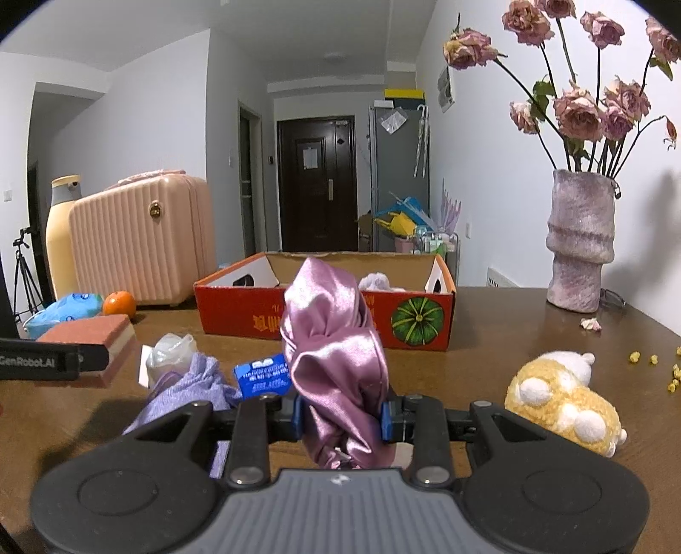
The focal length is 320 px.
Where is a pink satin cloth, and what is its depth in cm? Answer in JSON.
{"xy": [332, 343], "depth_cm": 11.1}
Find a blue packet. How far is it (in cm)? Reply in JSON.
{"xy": [258, 377], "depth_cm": 26.2}
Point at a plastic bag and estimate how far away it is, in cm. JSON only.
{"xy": [171, 354], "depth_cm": 25.0}
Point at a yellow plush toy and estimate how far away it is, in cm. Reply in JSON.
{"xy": [549, 391], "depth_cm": 18.2}
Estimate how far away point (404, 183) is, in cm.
280.6
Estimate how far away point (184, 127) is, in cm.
227.6
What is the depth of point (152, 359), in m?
0.24
